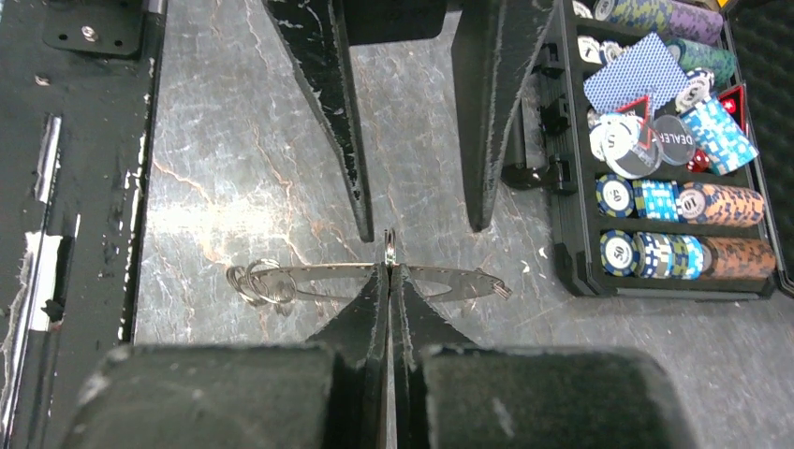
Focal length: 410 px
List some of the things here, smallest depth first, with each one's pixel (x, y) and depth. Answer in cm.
1. poker chip: [654, 251]; 33.9 cm
2. poker chip: [695, 256]; 34.6 cm
3. poker chip: [619, 251]; 34.8 cm
4. poker chip: [614, 194]; 35.6 cm
5. poker chip: [624, 154]; 36.3 cm
6. poker chip: [701, 203]; 36.9 cm
7. poker chip: [596, 135]; 37.0 cm
8. poker chip: [713, 131]; 38.1 cm
9. poker chip: [676, 138]; 38.3 cm
10. blue playing card: [649, 68]; 38.4 cm
11. red dice: [700, 162]; 38.6 cm
12. poker chip: [700, 81]; 39.9 cm
13. poker chip: [589, 48]; 40.7 cm
14. poker chip: [610, 50]; 41.1 cm

